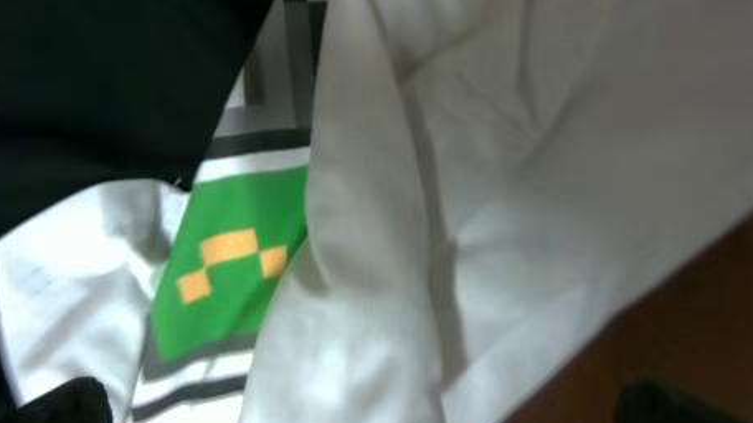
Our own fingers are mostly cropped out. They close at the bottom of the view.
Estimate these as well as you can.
The lateral shift required before the jaws line up with the black garment seen at (43, 35) is 9.6 centimetres left.
To reach the white cloth seen at (590, 75), the hand has to go right.
The approach depth from the fingertips to the white cloth seen at (590, 75) is about 11.4 centimetres.
For the fingertips to be even with the black garment seen at (43, 35), the arm must advance 9.6 centimetres.
